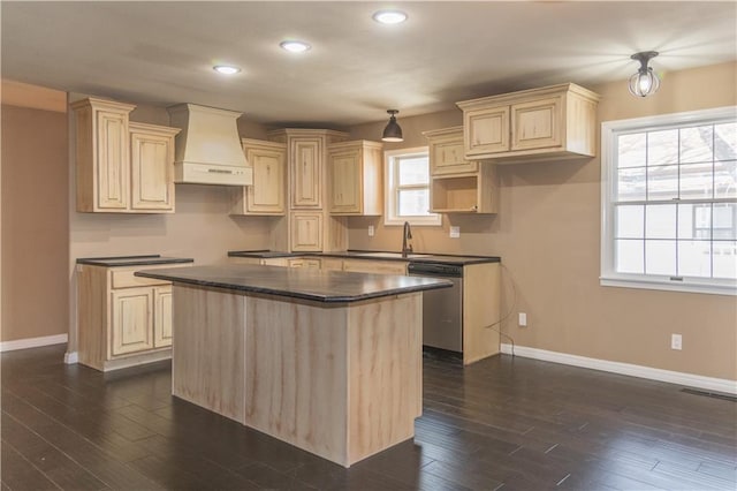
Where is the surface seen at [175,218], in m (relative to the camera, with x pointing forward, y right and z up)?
(5.82, -2.04, 0.29)

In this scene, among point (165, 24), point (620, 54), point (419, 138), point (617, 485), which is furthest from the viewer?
point (419, 138)

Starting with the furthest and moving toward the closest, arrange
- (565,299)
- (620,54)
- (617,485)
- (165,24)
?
(565,299) > (620,54) > (165,24) > (617,485)

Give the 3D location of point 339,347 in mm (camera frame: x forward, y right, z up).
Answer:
(2844, -152, -526)

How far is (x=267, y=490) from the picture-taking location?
8.39ft

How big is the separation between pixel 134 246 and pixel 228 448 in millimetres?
3092

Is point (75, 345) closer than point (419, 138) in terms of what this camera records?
Yes

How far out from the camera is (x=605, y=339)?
4746 millimetres

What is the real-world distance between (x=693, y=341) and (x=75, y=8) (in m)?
4.80

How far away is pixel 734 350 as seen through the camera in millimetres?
4094

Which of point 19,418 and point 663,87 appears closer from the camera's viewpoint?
point 19,418

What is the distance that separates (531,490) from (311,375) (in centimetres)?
123

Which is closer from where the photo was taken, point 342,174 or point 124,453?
point 124,453

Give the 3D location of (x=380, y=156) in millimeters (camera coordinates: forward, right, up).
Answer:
(6457, 142, 1046)

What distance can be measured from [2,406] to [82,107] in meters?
2.59

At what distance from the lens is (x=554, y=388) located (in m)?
4.18

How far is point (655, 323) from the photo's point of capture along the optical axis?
447cm

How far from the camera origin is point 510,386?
4.25 metres

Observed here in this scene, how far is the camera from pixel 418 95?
16.9ft

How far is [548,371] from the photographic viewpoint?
470 centimetres

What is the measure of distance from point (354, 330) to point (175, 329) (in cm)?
176

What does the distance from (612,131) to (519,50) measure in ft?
4.58

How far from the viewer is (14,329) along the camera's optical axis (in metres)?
5.65
